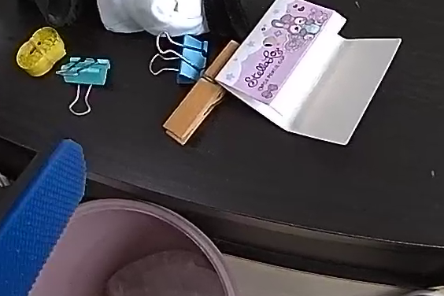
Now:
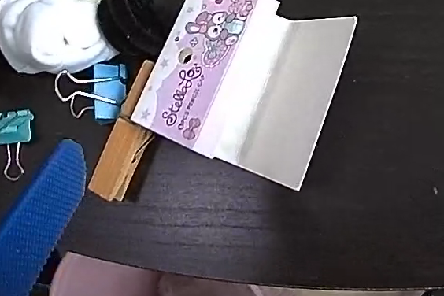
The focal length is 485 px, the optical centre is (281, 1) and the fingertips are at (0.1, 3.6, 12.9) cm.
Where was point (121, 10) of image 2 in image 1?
out of view
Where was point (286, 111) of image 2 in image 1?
[337, 97]
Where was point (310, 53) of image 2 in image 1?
[358, 63]
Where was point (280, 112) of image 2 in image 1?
[332, 97]
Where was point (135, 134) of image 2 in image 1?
[213, 93]
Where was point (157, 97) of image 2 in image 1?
[242, 66]
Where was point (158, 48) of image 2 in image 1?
[246, 33]
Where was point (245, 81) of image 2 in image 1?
[311, 69]
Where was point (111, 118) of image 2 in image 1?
[192, 78]
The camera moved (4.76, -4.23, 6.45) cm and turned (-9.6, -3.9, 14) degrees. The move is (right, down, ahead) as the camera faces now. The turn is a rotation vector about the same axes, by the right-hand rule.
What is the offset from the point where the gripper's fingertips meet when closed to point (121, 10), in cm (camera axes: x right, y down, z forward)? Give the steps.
In image 1: out of view, so can't triangulate
Depth by eye ≈ 18.3 cm
Right of the camera ≈ -6.3 cm
Down from the camera ≈ 0.3 cm
Offset = (right, down, depth) − fingertips = (-6.3, 0.3, 18.3) − (0.1, 3.6, 12.9) = (-6.4, -3.3, 5.4) cm
Would the fingertips close on that exact spot? no
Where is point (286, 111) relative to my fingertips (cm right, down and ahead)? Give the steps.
In image 1: (337, 97)
Lens distortion: small
Corrected for the turn = (337, 97) rotated by (9.6, 3.9, -14) degrees = (381, -4)
Disparity in y = -4 − 111 = -115 px
Pixels from centre = -4 − 1 = -5 px
Depth = (focal length × move down − pixels from centre × move ahead) / disparity = (485 × (-4.23) − (-5) × 6.45) / (-115) = (-2051.55 − (-32.25)) / (-115) = -2019.3 / (-115) = 17.6 cm
Right of the camera = (x − centre x) × depth / focal length = (286 − 281) × 17.6 / 485 = 0.2 cm
Down from the camera = (y − centre y) × depth / focal length = (111 − 1) × 17.6 / 485 = 4.0 cm
Offset = (right, down, depth) − fingertips = (0.2, 4.0, 17.6) − (0.1, 3.6, 12.9) = (0.1, 0.4, 4.7) cm
Would the fingertips close on that exact spot? no
